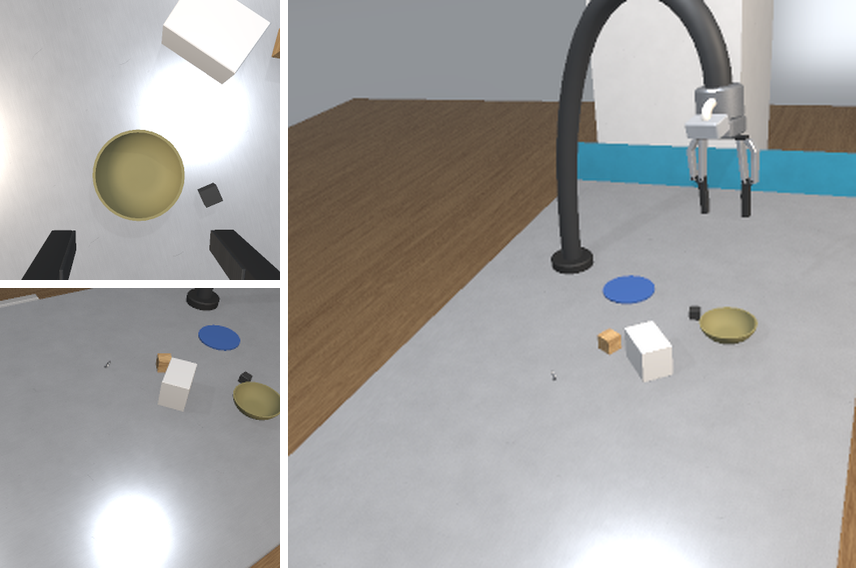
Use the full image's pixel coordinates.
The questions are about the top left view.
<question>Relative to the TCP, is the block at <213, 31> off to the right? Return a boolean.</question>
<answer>True</answer>
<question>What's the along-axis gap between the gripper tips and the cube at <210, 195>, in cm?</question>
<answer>19.5 centimetres.</answer>
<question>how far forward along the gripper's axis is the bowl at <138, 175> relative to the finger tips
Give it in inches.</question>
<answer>8.7 inches.</answer>
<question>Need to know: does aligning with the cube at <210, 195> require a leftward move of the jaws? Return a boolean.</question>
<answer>False</answer>
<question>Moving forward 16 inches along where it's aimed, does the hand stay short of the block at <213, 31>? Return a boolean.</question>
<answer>False</answer>
